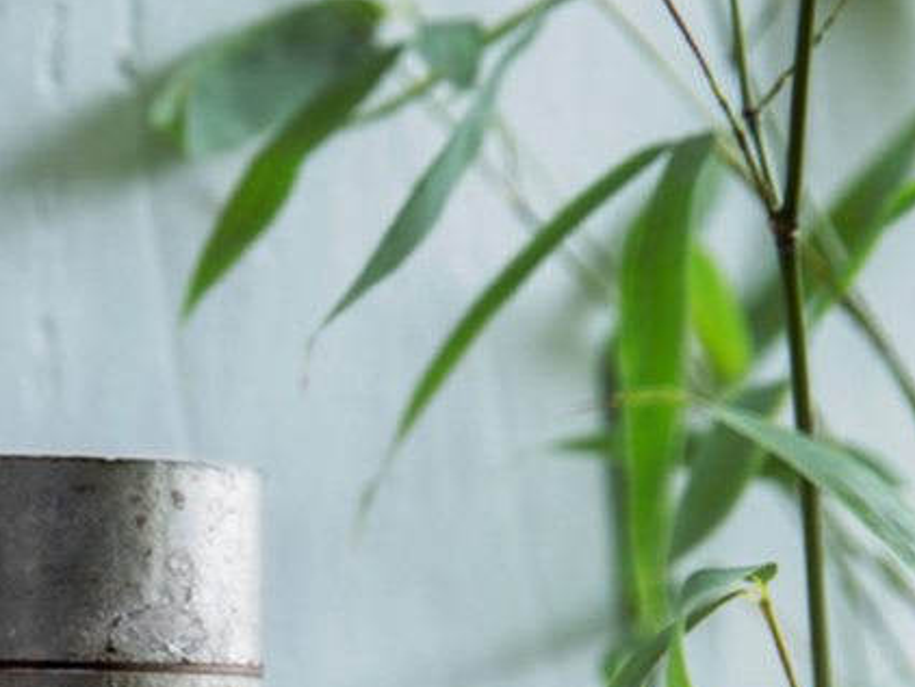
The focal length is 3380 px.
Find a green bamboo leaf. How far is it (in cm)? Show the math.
Location: (655, 367)
Edges: (642, 618), (681, 141)
Size in pixels = √((681 - 642)² + (618 - 141)²) = 479 px
True size ≈ 7.6 cm
Depth = focal length · true size / size in pixels = 3380 · 7.6 / 479 = 53.6 cm
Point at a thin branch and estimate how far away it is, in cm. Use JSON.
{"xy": [818, 631], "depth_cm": 47.9}
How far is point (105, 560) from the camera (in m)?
0.405
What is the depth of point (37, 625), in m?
0.403
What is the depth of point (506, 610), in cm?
62.2
